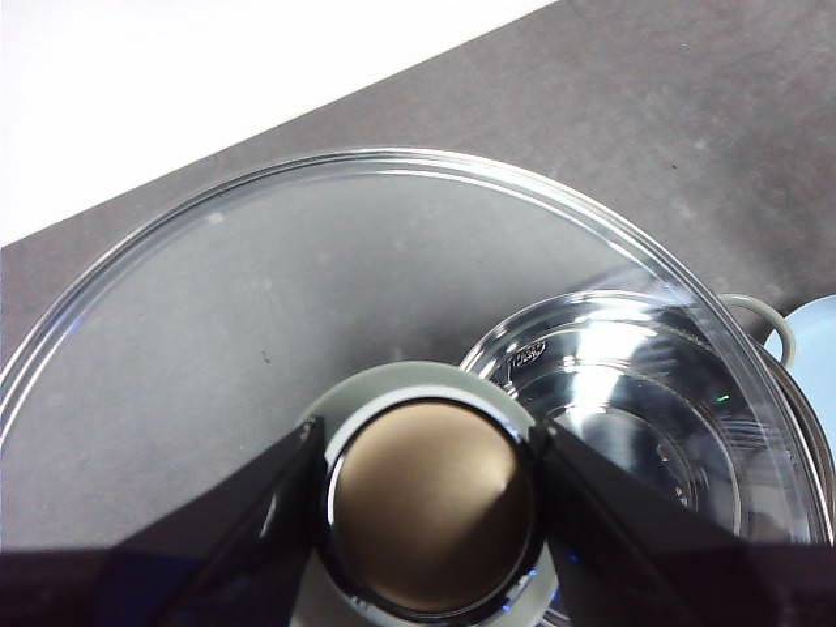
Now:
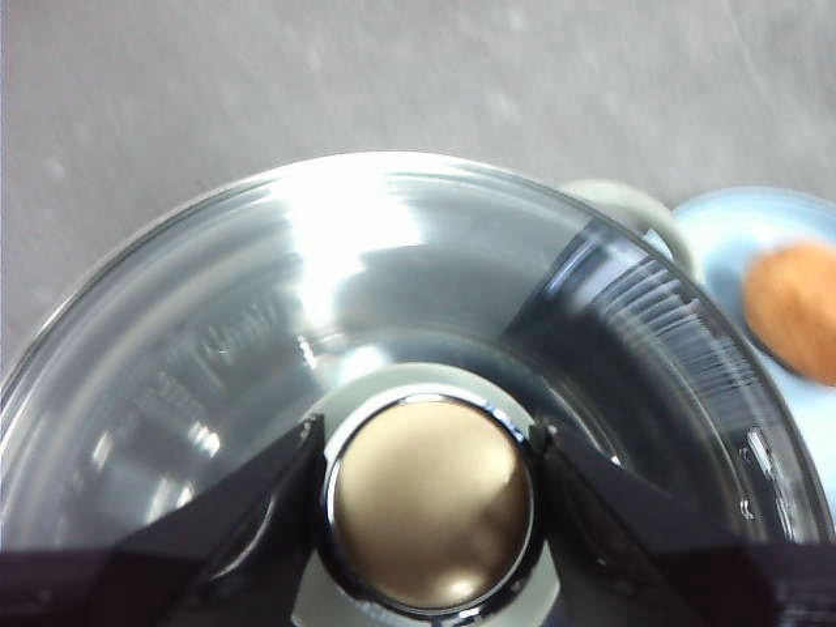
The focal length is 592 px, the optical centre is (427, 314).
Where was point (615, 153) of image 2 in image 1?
[768, 252]
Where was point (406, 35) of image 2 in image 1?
[618, 156]
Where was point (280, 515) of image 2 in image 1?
on the gripper
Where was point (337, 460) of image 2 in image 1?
moved
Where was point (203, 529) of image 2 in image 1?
on the gripper
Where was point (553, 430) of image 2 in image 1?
on the gripper
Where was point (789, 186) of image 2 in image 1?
out of view
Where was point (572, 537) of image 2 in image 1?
on the gripper
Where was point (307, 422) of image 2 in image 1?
on the gripper
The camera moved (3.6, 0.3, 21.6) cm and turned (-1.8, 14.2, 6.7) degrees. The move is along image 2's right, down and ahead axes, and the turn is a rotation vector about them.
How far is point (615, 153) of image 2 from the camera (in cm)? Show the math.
Same point in image 1: (768, 252)
Lens distortion: small
With the camera's turn undone = (768, 252) rotated by (1.8, -14.2, -6.7) degrees = (586, 212)
Parallax in y = 212 - 153 = 59 px
Pixels from centre = 212 - 314 = -102 px
Depth = (focal length * move down - pixels from centre * move ahead) / parallax = (592 * 0.3 - (-102) * 21.6) / 59 = (177.6 - (-2203.2)) / 59 = 2380.8 / 59 = 40.4 cm
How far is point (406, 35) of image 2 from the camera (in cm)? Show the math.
Same point in image 1: (618, 156)
Lens distortion: small
With the camera's turn undone = (618, 156) rotated by (1.8, -14.2, -6.7) degrees = (447, 131)
Parallax in y = 131 - 35 = 96 px
Pixels from centre = 131 - 314 = -183 px
Depth = (focal length * move down - pixels from centre * move ahead) / parallax = (592 * 0.3 - (-183) * 21.6) / 96 = (177.6 - (-3952.8)) / 96 = 4130.4 / 96 = 43.0 cm
